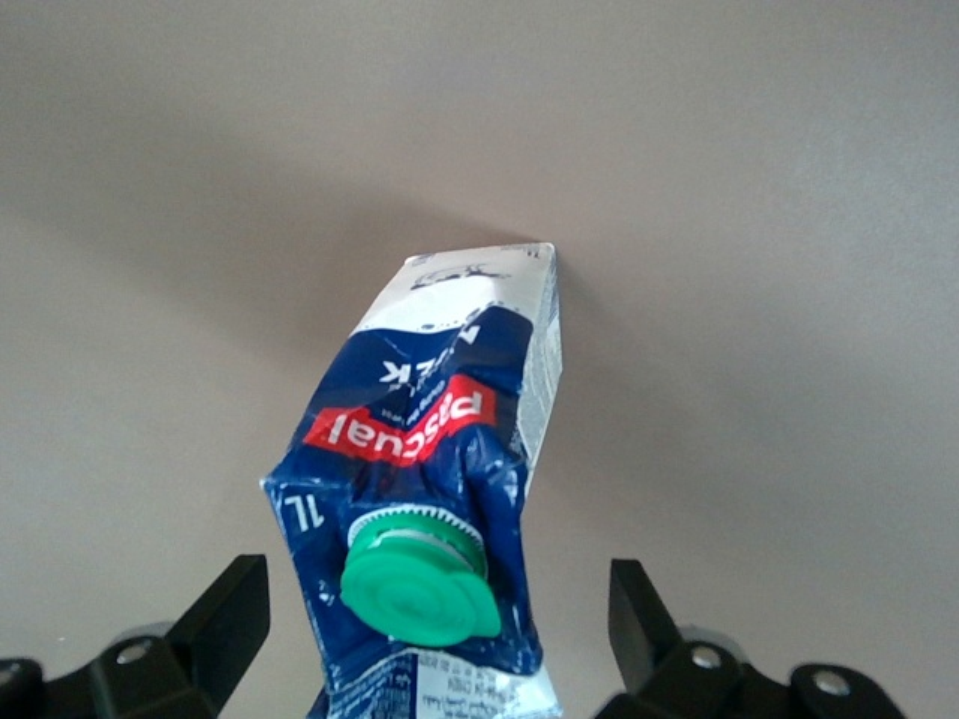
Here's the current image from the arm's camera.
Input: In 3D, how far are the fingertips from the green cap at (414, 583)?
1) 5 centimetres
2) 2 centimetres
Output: 1)
